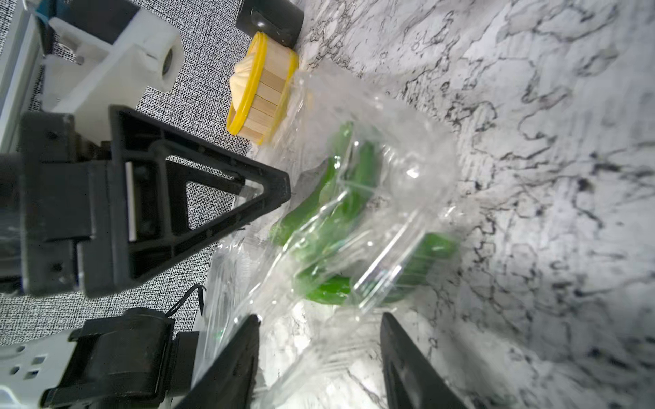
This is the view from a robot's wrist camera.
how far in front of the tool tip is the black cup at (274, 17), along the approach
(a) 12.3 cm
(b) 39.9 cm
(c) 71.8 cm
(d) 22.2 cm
(b)
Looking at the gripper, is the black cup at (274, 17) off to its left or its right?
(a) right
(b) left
(b)
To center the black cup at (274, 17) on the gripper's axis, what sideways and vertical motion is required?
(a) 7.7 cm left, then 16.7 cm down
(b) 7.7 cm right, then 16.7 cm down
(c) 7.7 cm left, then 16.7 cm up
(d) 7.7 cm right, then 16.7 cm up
(c)
